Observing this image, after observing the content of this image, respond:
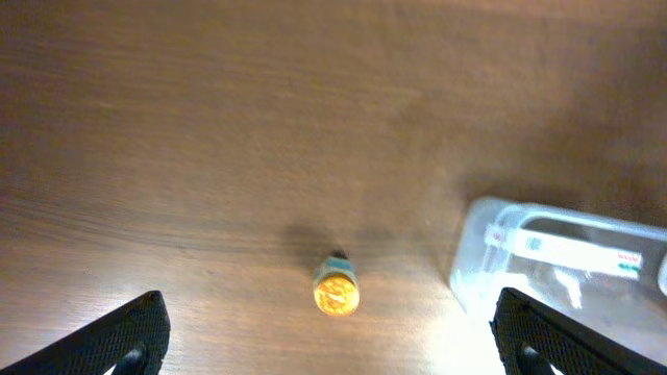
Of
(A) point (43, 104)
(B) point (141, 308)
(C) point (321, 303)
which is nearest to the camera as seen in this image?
(B) point (141, 308)

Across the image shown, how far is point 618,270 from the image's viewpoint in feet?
1.02

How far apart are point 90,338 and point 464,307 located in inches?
14.79

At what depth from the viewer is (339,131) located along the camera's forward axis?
0.34 meters

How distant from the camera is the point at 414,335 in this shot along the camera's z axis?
378mm

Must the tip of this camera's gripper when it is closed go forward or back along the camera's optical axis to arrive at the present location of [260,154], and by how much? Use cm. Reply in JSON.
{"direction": "forward", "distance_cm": 25.1}

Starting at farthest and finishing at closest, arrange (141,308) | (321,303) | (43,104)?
(43,104) > (321,303) > (141,308)

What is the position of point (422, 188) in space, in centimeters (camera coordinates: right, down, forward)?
(9.1, 0.0, 35.4)

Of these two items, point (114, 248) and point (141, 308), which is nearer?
point (141, 308)

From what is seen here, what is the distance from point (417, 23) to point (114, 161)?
1.104 ft

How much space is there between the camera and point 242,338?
1.234ft

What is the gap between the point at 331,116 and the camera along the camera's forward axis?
342 millimetres

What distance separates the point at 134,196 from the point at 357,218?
0.23 metres

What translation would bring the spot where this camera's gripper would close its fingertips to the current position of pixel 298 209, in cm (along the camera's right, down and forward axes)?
(-3.8, -1.1, 26.0)

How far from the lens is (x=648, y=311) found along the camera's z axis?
377 mm

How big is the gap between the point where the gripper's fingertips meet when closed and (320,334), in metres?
0.31

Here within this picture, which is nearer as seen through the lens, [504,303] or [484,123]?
[504,303]

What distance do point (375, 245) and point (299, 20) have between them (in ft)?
0.79

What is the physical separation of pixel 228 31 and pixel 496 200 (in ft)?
1.05

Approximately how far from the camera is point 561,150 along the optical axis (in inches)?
13.73

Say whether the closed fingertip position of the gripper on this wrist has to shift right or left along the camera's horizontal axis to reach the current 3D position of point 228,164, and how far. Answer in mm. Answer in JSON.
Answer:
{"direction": "left", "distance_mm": 109}

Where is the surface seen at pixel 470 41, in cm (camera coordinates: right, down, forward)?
(13.3, -14.5, 33.2)

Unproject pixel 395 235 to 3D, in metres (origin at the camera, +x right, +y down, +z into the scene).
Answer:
(0.064, 0.051, 0.361)

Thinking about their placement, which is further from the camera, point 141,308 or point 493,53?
point 493,53

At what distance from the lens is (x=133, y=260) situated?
361mm

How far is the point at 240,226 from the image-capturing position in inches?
14.06

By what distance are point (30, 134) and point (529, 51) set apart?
511 millimetres
